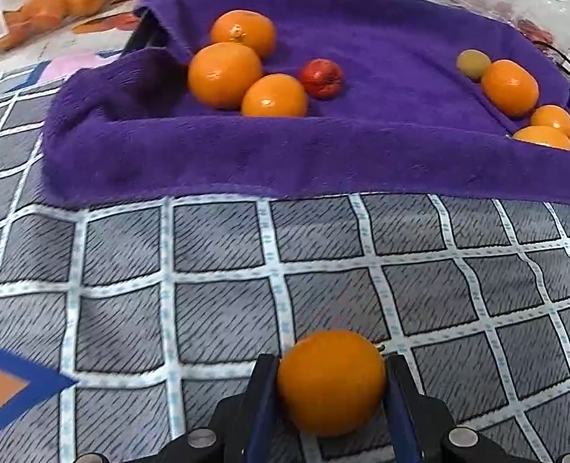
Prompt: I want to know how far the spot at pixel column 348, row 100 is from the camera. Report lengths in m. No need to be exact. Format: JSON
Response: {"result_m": 0.22}

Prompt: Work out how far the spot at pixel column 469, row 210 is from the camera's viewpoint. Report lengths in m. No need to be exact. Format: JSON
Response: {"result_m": 0.18}

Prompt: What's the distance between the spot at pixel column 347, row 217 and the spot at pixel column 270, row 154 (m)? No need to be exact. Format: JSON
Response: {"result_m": 0.04}

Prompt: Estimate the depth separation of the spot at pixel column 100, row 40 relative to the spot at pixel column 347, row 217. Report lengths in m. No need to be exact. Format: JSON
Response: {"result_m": 0.09}

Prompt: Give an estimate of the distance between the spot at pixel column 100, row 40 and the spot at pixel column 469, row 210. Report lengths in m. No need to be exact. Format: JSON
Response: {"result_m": 0.30}

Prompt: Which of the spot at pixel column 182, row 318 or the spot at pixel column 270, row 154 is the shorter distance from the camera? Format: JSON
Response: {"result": "spot at pixel column 182, row 318"}

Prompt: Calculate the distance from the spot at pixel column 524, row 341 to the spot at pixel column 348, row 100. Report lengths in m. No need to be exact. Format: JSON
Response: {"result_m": 0.16}

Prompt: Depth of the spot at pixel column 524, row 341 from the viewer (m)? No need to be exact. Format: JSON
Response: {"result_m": 0.14}

